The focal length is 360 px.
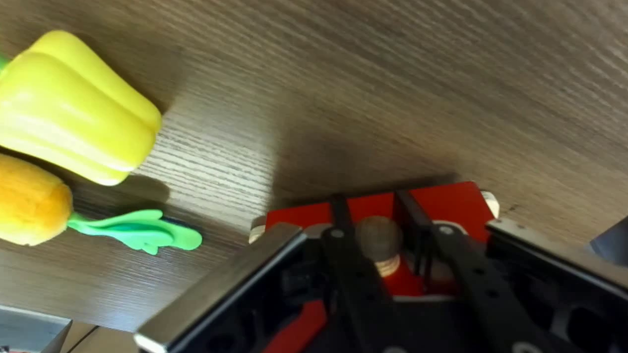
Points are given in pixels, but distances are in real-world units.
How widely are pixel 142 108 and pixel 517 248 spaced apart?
0.158 metres

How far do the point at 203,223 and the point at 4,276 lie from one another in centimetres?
16.2

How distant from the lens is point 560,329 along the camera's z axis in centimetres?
10.2

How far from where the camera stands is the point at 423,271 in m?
0.128

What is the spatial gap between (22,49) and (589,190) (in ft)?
0.979

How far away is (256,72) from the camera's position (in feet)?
0.549

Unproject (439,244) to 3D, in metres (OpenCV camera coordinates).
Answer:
(0.041, 0.022, 0.117)

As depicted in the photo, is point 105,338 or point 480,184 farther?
point 105,338

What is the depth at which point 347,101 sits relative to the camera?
0.578ft

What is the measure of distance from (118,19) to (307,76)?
83 millimetres

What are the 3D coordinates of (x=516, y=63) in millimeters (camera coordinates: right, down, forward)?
(91, -51, 163)

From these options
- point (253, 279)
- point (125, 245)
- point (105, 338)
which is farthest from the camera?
point (105, 338)

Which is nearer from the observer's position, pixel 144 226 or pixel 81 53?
pixel 81 53

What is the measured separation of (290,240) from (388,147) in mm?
95

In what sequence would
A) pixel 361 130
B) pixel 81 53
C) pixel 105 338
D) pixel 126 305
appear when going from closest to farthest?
pixel 81 53
pixel 361 130
pixel 126 305
pixel 105 338

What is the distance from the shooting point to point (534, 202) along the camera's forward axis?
216mm

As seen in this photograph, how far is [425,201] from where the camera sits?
176 millimetres

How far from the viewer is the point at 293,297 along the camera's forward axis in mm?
121

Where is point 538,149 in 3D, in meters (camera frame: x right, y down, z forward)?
(0.119, -0.014, 0.192)

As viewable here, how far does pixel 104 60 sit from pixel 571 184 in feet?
0.824

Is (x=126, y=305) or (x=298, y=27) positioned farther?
(x=126, y=305)

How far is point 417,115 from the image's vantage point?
0.592ft

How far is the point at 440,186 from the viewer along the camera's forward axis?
0.597 ft
